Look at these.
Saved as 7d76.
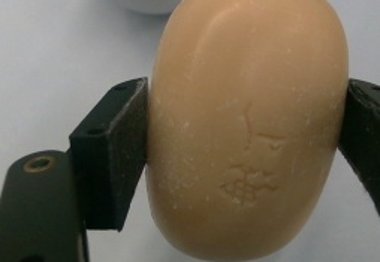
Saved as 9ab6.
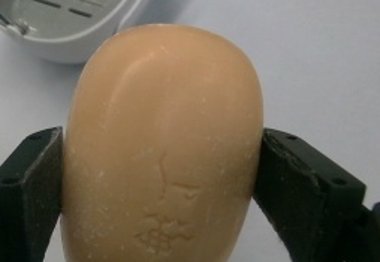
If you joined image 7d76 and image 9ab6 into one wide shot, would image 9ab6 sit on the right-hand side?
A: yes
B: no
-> A
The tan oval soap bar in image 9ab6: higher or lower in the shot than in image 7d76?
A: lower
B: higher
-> A
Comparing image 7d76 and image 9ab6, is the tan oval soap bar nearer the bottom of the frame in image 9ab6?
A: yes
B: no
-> A
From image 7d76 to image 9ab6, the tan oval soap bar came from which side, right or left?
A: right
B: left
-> A
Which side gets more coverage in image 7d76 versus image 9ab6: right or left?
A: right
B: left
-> B
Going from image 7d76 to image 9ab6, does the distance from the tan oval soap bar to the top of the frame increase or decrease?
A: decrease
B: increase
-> B
